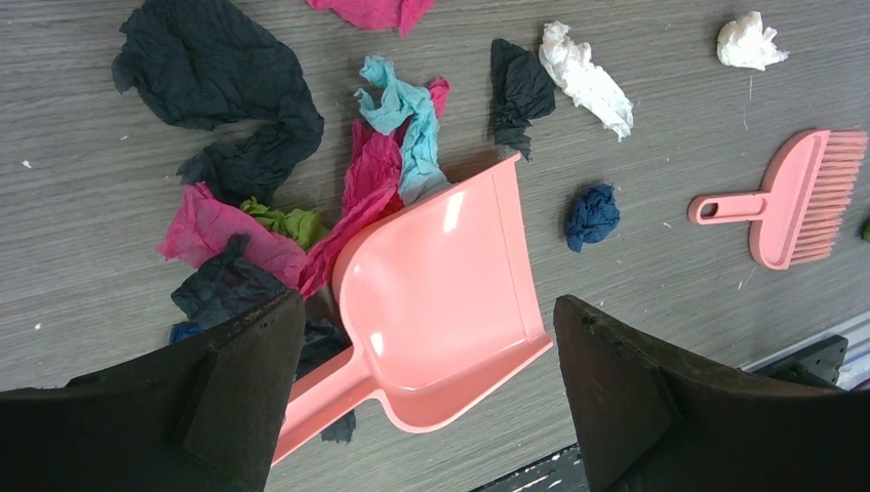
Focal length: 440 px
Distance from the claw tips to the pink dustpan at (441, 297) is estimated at 12.2 cm.
